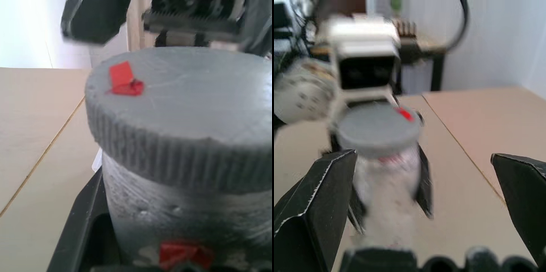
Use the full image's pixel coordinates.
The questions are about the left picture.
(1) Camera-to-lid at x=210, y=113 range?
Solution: 51 millimetres
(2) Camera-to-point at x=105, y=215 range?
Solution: 63 millimetres
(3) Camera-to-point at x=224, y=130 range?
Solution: 47 millimetres
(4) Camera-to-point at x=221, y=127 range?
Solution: 48 millimetres
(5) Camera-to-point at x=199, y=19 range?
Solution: 102 millimetres
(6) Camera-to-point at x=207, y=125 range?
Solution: 48 millimetres
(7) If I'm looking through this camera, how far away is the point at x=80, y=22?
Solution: 81 millimetres
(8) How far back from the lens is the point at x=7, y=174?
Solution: 337 millimetres
